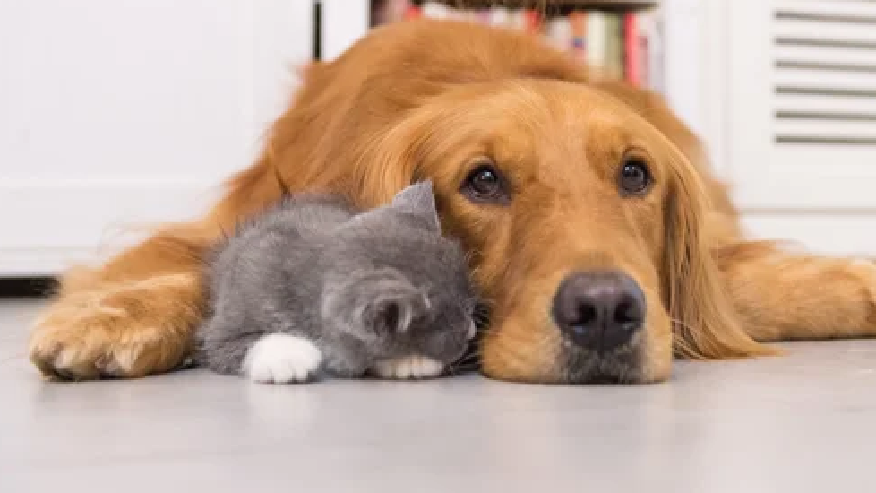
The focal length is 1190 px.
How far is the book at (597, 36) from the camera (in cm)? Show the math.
Endpoints: (597, 11), (595, 68)
True span ≈ 14.6 cm
Span in the image = √((597 - 595)² + (68 - 11)²) = 57 px
Distance from the camera = focal length × true span / span in the image = 1190 × 14.6 / 57 = 304.8 cm
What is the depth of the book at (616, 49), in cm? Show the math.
Endpoints: (614, 13), (614, 76)
True span ≈ 16.4 cm
Span in the image = 76 - 13 = 63 px
Distance from the camera = focal length × true span / span in the image = 1190 × 16.4 / 63 = 309.8 cm
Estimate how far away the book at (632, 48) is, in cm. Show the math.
Endpoints: (631, 12), (634, 84)
True span ≈ 19.0 cm
Span in the image = √((634 - 631)² + (84 - 12)²) = 72 px
Distance from the camera = focal length × true span / span in the image = 1190 × 19.0 / 72 = 314.0 cm
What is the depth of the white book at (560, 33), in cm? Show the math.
Endpoints: (560, 16), (560, 49)
True span ≈ 8.5 cm
Span in the image = 49 - 16 = 33 px
Distance from the camera = focal length × true span / span in the image = 1190 × 8.5 / 33 = 306.5 cm
